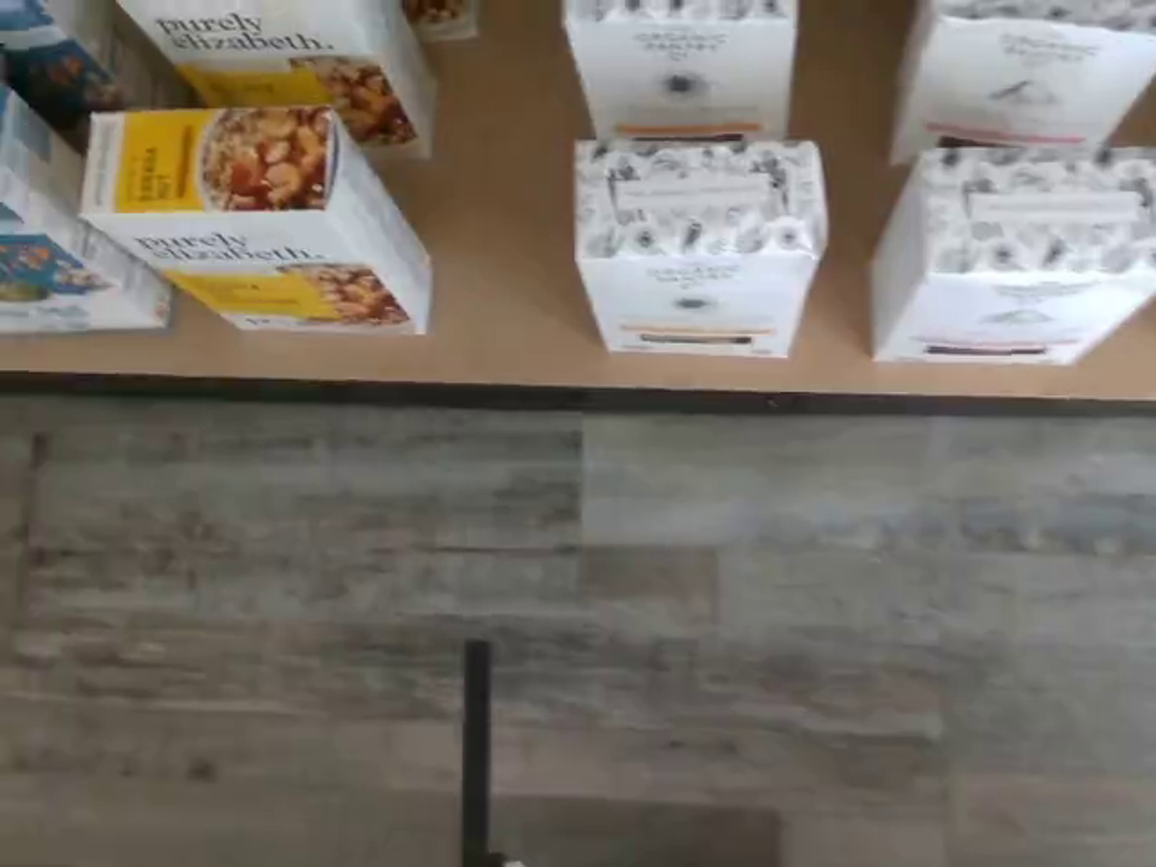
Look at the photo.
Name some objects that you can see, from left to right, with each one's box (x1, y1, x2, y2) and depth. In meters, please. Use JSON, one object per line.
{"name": "blue and white box", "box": [0, 87, 172, 334], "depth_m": 0.664}
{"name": "blue and white box", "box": [0, 0, 193, 148], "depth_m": 0.647}
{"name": "white and yellow granola box", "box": [81, 107, 432, 334], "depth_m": 0.554}
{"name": "white and yellow granola box", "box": [119, 0, 435, 157], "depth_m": 0.637}
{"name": "white patterned box", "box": [565, 0, 797, 139], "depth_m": 0.618}
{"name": "white patterned box", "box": [576, 141, 827, 358], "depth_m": 0.542}
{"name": "white patterned box", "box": [872, 148, 1156, 365], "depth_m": 0.529}
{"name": "white patterned box", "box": [892, 0, 1156, 163], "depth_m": 0.596}

